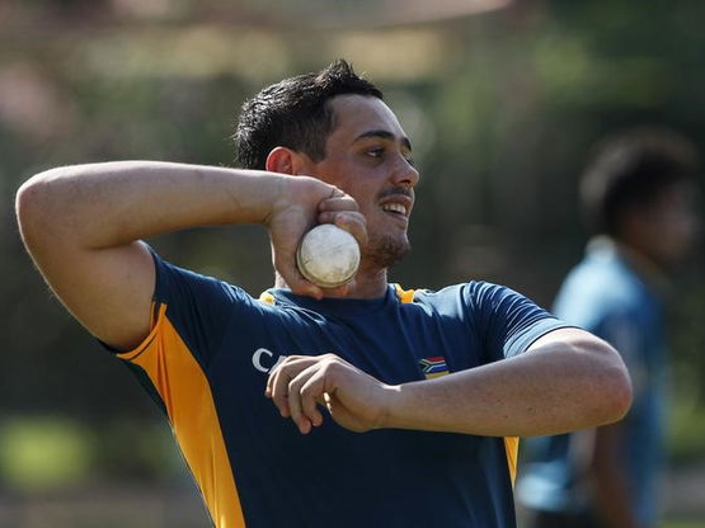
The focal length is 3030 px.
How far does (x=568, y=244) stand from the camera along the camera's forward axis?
1192 inches

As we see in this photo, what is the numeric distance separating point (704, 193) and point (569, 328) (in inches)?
954

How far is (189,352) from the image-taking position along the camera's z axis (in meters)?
7.80

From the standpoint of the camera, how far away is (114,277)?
24.7 ft

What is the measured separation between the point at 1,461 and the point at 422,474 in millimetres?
20977

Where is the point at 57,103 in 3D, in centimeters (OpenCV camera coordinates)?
(-289, -158, 2973)

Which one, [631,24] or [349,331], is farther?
[631,24]

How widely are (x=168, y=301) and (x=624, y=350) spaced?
605 centimetres

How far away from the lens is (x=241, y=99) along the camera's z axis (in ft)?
94.0

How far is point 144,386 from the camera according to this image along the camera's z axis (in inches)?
315

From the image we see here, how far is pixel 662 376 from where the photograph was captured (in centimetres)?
1429

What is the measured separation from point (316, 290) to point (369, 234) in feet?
3.09

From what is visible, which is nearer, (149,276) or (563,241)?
(149,276)

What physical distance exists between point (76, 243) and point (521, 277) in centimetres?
2083

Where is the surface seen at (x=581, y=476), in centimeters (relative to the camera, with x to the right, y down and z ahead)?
(104, 97, 1378)

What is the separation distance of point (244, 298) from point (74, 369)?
69.7ft

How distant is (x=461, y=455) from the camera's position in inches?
302

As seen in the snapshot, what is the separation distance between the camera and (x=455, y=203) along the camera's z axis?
30205 mm

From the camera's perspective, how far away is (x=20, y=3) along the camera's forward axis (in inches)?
1209

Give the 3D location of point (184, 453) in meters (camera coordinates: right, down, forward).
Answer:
(-0.45, 0.51, 8.09)

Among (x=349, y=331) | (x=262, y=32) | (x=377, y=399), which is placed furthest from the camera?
(x=262, y=32)

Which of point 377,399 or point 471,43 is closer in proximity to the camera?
point 377,399

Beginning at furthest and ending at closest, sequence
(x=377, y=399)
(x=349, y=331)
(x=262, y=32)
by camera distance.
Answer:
(x=262, y=32)
(x=349, y=331)
(x=377, y=399)
